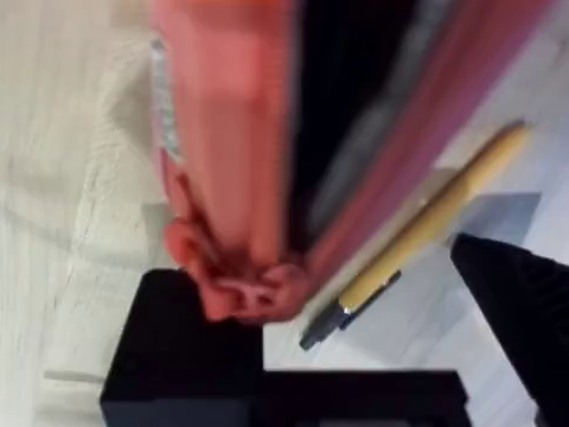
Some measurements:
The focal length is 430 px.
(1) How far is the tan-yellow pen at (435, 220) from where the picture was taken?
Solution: 0.203 meters
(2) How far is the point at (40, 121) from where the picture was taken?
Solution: 0.164 meters
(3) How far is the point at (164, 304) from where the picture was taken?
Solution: 0.137 meters
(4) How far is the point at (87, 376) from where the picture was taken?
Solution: 0.230 meters
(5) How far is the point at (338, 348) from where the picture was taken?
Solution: 0.242 meters
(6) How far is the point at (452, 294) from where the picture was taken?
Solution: 0.233 meters
